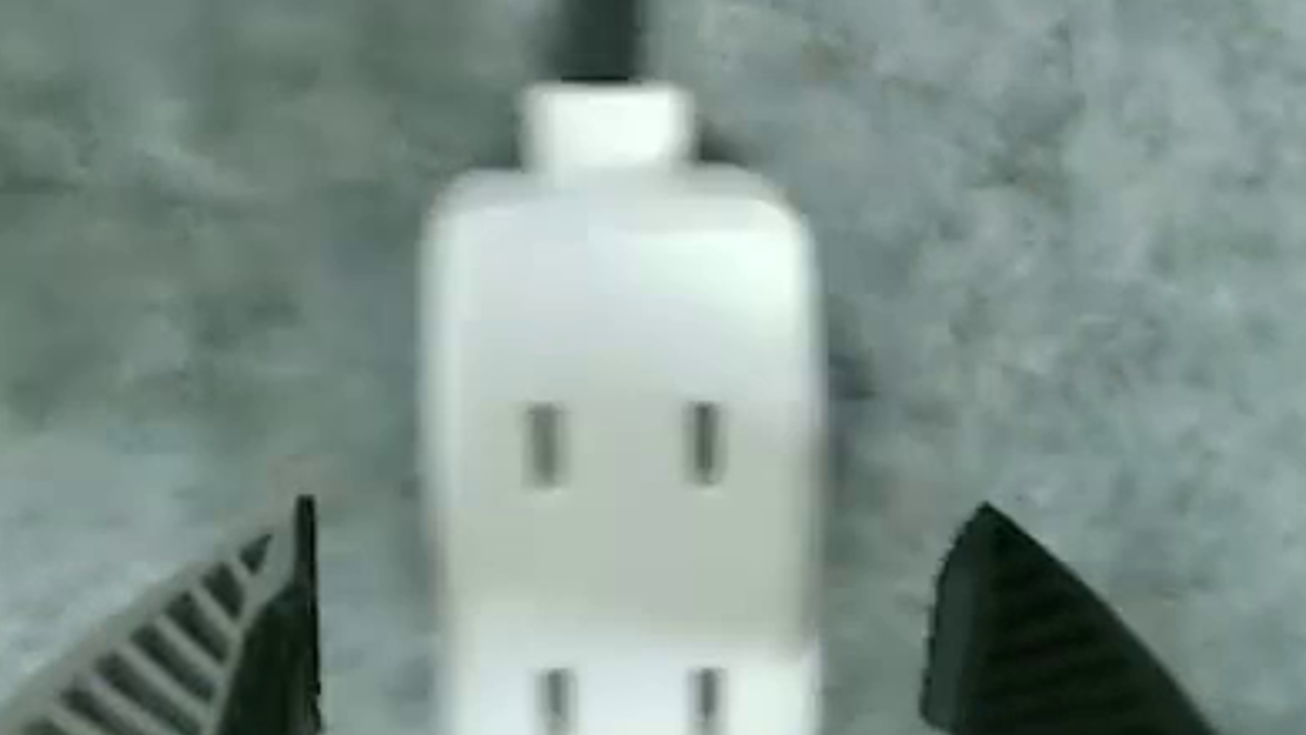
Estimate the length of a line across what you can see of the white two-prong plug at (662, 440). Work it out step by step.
Actual span: about 3.3 cm
Opposite edges: (425, 440), (823, 440)
Span in pixels = 823 - 425 = 398 px
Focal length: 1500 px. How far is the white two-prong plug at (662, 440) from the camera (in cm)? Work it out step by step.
Depth = focal length * actual span / span in pixels = 1500 * 3.3 / 398 = 12.4 cm
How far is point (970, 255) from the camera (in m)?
0.14
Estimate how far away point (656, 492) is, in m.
0.12
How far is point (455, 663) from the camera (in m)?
0.13
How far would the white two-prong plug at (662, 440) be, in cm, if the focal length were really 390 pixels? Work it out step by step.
Depth = focal length * actual span / span in pixels = 390 * 3.3 / 398 = 3.2 cm
